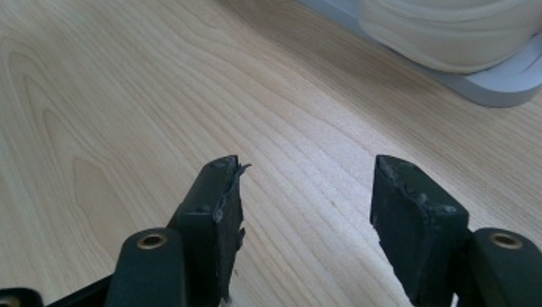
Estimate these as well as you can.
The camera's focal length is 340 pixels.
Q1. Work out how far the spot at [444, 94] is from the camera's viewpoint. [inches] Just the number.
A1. 7.0

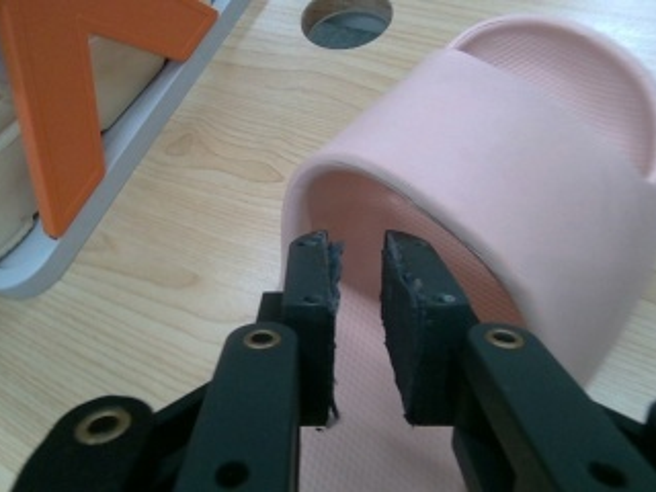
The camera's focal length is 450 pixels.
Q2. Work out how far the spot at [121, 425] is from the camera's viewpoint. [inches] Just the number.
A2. 2.2

